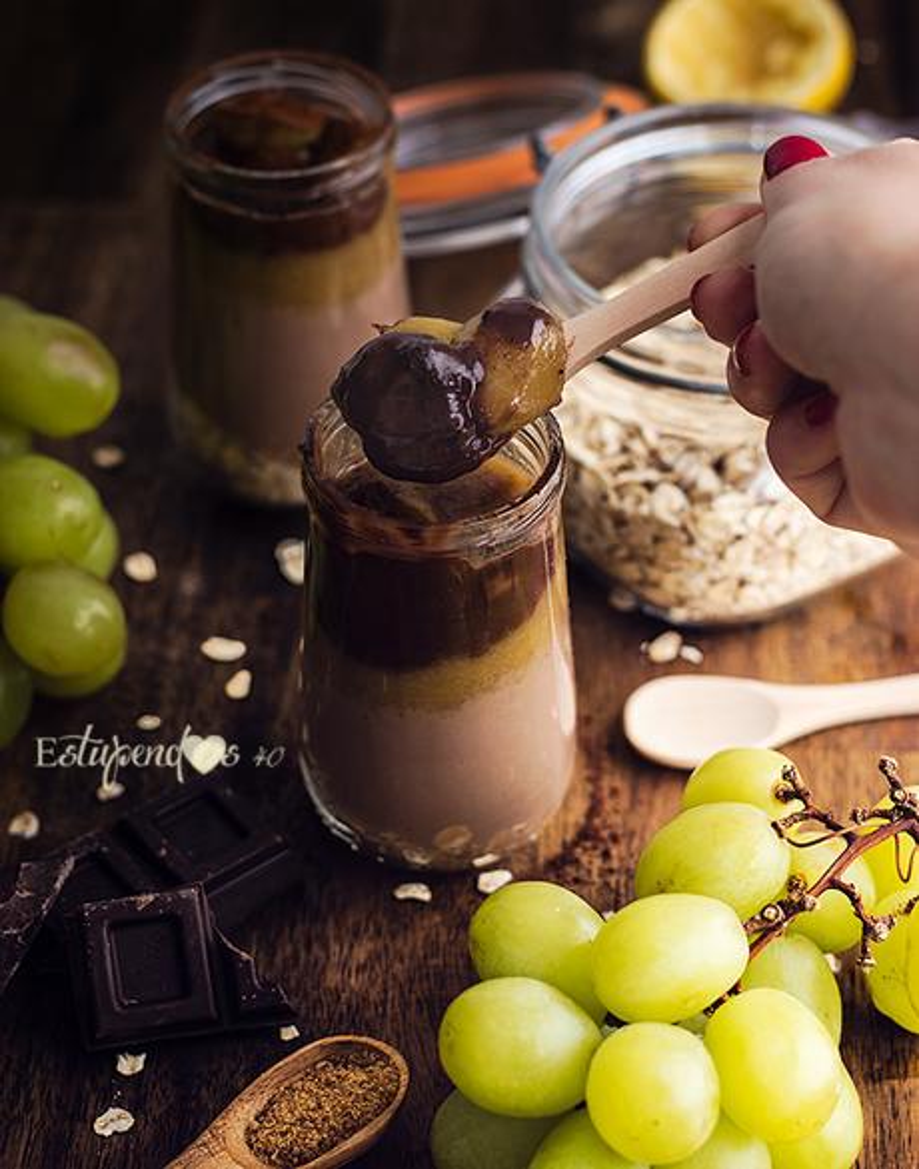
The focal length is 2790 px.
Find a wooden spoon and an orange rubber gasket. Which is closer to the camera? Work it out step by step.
Wooden spoon: at (264, 1088), depth: about 61.1 cm
Orange rubber gasket: at (498, 160), depth: about 81.4 cm
Depths: 61.1 < 81.4
Answer: wooden spoon
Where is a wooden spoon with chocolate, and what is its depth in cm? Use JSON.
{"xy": [500, 364], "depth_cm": 58.6}
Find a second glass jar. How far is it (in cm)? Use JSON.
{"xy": [274, 252], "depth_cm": 71.0}
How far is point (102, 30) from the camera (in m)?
0.96
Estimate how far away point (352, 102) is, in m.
0.74
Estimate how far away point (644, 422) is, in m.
0.71
